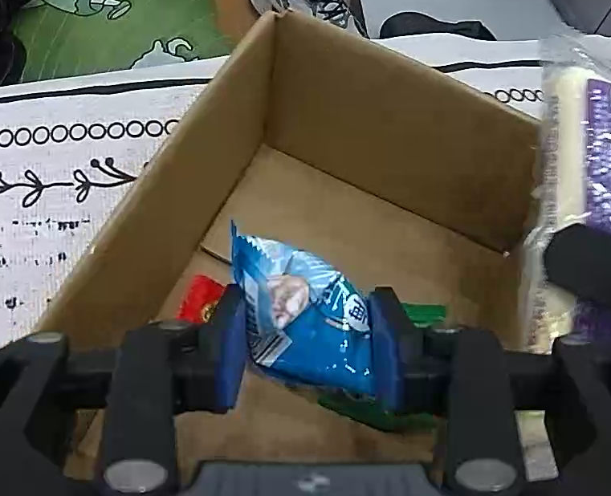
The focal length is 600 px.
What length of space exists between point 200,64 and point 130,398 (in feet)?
0.993

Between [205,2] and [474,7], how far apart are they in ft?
1.843

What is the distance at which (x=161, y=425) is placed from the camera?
2.92 inches

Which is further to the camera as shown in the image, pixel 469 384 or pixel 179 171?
pixel 179 171

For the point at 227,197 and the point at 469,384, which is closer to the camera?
the point at 469,384

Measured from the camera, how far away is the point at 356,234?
30.6 centimetres

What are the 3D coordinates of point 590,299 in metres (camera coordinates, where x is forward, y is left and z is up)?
(0.122, -0.063, -0.013)

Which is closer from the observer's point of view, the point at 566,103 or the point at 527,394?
the point at 527,394

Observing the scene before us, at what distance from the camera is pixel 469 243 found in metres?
0.311

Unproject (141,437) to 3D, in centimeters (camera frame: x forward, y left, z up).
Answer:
(7.1, 2.0, -2.5)

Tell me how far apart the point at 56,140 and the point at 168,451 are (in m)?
0.279

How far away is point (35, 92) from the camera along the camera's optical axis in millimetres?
325

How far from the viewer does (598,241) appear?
12.4 cm

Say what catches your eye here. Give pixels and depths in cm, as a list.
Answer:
- box (397, 121): 26.4 cm
- blue packet (306, 326): 13.9 cm

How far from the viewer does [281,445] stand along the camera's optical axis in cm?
25.4

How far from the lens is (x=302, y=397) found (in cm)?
26.4

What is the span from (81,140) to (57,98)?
0.034 metres

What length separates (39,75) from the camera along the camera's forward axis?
87.3cm
